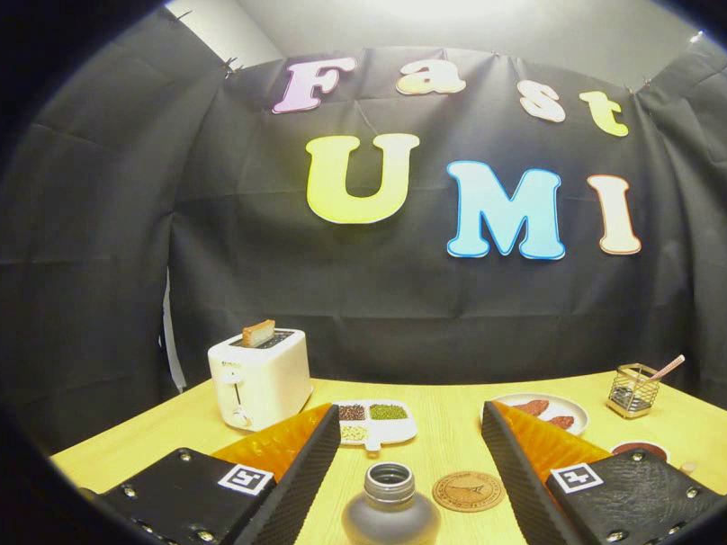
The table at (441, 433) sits 14.1 in from the camera.
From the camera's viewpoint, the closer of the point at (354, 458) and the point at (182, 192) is the point at (354, 458).
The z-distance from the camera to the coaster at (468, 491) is 8.5 in.
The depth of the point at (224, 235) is 30.0 in.
